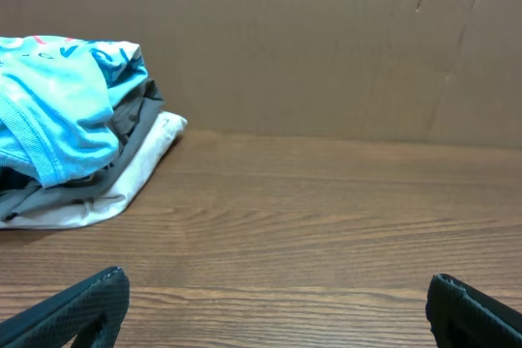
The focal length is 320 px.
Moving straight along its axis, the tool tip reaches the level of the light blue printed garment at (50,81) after 24.1cm.
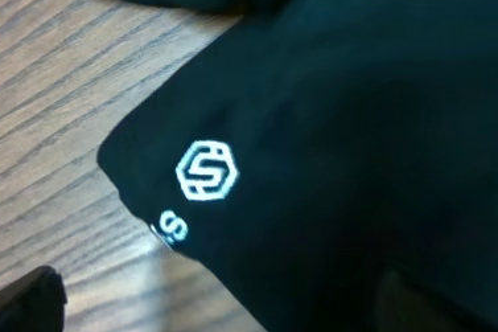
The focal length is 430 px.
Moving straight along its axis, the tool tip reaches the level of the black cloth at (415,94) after 5.2cm.
